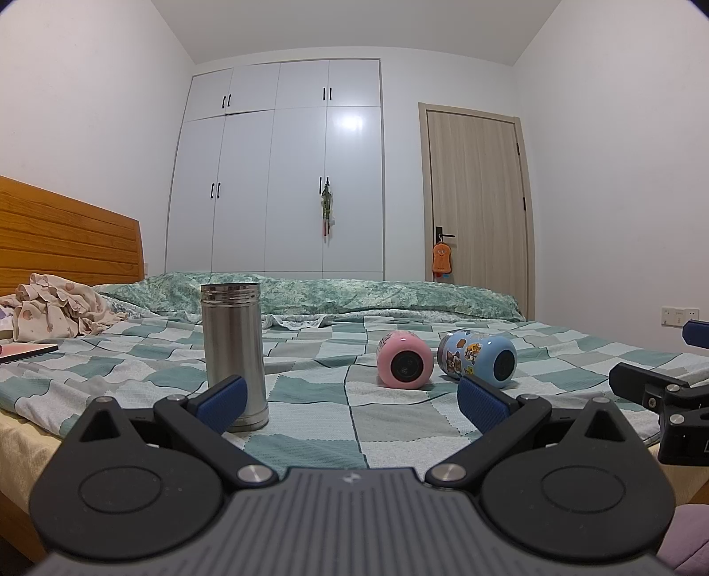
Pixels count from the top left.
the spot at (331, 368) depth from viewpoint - 21.9 inches
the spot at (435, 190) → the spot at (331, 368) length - 84.7 inches
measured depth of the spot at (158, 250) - 89.5 inches
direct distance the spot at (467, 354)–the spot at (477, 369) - 1.2 inches
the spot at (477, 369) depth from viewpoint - 17.0 inches
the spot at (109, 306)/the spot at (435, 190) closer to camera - the spot at (109, 306)
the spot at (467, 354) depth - 17.9 inches
